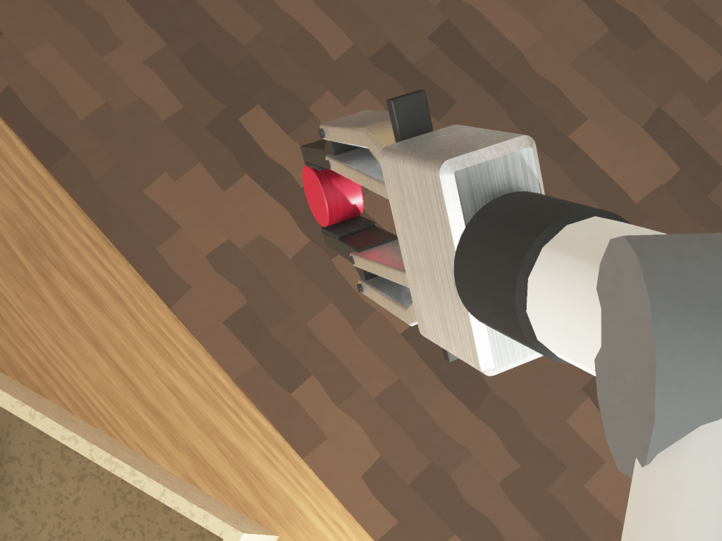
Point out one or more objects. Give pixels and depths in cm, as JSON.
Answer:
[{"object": "cylinder", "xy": [331, 196], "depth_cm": 51.0}]

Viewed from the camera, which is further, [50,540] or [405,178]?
[50,540]

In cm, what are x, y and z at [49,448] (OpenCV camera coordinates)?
(-24.6, 14.0, 78.8)

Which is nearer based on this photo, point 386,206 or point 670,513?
point 670,513

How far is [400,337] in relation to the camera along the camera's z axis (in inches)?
65.17

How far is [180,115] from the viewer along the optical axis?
1765mm

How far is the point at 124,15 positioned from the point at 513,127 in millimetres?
734

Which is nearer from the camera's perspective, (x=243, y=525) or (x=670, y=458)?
(x=670, y=458)

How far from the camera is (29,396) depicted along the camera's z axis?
0.696 metres

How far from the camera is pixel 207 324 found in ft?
5.462

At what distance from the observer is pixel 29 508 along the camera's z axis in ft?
2.545

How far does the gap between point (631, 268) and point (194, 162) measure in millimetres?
1558

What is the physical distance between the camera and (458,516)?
5.177ft

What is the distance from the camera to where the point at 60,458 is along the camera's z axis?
785 mm

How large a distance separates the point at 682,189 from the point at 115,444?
4.169ft

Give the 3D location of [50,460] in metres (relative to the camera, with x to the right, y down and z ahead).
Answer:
(-0.244, 0.149, 0.785)

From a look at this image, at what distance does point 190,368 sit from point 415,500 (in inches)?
33.85

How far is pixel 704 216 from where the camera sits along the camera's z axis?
1704 mm
